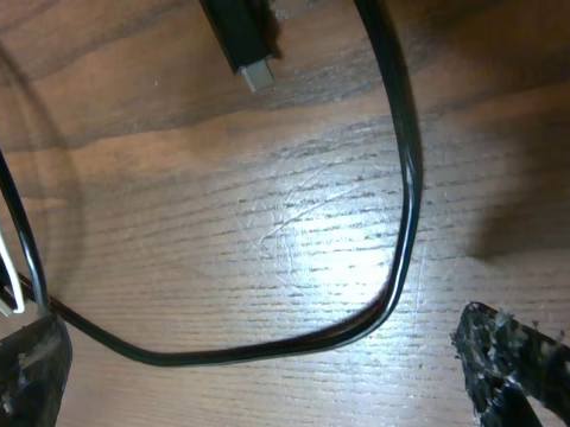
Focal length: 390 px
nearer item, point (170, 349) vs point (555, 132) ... point (555, 132)
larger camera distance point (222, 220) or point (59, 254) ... point (59, 254)
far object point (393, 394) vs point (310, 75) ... point (393, 394)
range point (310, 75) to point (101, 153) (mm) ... 81
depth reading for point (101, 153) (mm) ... 134
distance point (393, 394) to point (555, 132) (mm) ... 104
